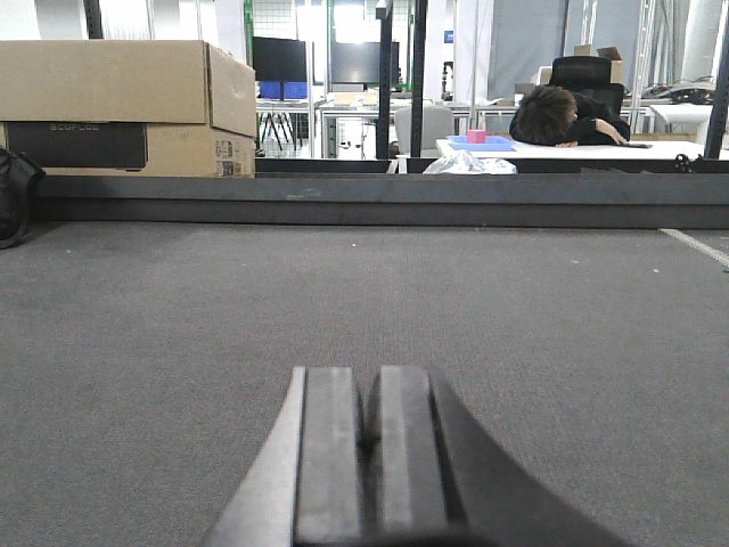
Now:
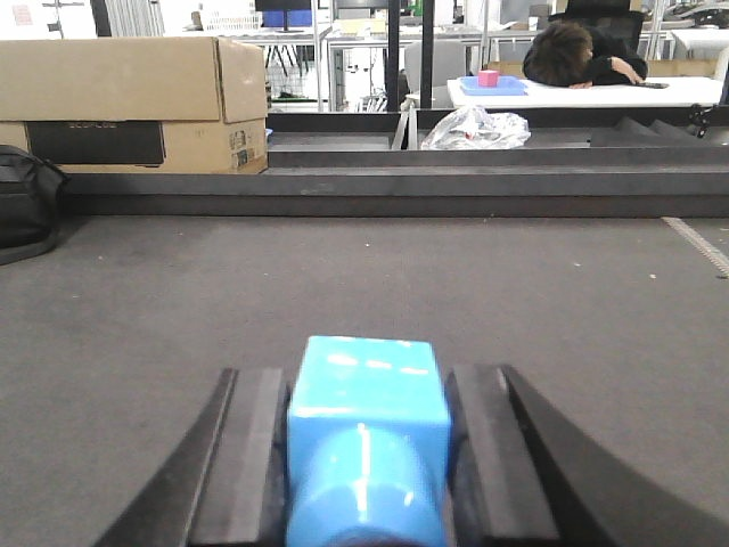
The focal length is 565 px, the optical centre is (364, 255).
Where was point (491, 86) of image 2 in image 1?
[479, 142]
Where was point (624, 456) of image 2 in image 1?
[643, 416]
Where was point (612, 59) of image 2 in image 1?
[596, 121]
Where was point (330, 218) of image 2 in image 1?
[316, 226]
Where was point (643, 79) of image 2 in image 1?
[626, 140]
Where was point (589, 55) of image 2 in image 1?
[574, 116]
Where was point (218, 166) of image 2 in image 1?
[202, 171]
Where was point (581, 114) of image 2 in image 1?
[569, 164]
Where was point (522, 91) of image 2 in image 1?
[510, 147]
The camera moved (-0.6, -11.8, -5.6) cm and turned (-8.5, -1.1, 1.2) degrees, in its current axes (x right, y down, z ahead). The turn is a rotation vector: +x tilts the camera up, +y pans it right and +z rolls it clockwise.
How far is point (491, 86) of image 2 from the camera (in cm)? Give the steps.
In image 1: (479, 142)
Lens distortion: small
Corrected for the turn = (479, 142) rotated by (8.5, 1.1, -1.2) degrees = (492, 48)
Shift in y = 48 − 86 = -38 px
Pixels from centre = 48 − 255 = -207 px
Depth = (focal length × move down − pixels from centre × move ahead) ÷ shift = (565 × (-11.8) − (-207) × (-5.6)) ÷ (-38) = (-6667 − 1159.2) ÷ (-38) = -7826.2 ÷ (-38) = 206.0 cm
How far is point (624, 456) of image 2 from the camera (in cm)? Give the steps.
In image 1: (643, 416)
Lens distortion: small
Corrected for the turn = (643, 416) rotated by (8.5, 1.1, -1.2) degrees = (650, 324)
Shift in y = 324 − 456 = -132 px
Pixels from centre = 324 − 255 = 69 px
Depth = (focal length × move down − pixels from centre × move ahead) ÷ shift = (565 × (-11.8) − 69 × (-5.6)) ÷ (-132) = (-6667 − (-386.4)) ÷ (-132) = -6280.6 ÷ (-132) = 47.6 cm
